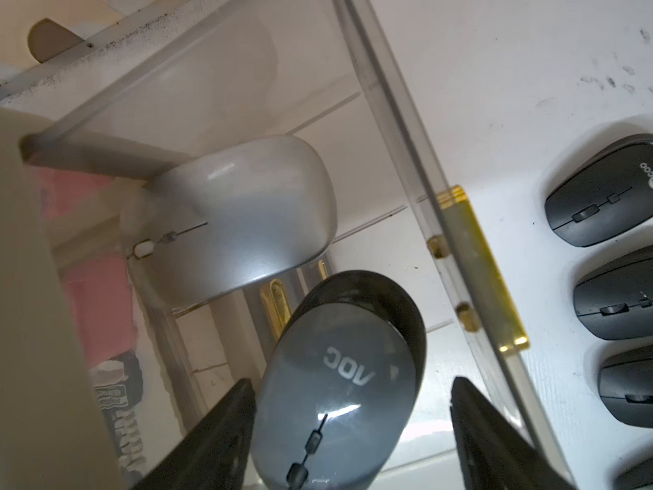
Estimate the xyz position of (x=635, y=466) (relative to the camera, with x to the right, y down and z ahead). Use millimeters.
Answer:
(273, 183, 223)

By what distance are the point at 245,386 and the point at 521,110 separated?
291 millimetres

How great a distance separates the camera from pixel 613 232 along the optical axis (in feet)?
0.674

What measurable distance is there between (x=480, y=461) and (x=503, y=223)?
0.220 meters

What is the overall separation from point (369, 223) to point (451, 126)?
0.384ft

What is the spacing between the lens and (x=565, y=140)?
223mm

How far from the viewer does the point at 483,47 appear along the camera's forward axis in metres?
0.238

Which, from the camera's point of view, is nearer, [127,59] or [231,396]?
[231,396]

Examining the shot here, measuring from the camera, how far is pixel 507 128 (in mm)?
236

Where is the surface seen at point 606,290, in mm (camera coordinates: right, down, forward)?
(229, 35, 207)

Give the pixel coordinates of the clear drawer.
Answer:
(388, 113)

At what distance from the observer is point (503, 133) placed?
0.237 m

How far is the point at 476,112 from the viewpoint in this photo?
24.3 centimetres

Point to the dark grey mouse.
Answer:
[333, 381]

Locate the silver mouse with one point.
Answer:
(239, 211)

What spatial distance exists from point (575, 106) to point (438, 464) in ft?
1.127

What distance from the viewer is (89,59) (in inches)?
15.16

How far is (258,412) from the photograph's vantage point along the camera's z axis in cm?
10.4

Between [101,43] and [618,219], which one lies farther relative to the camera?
[101,43]

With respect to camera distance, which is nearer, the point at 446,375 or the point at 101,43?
the point at 446,375
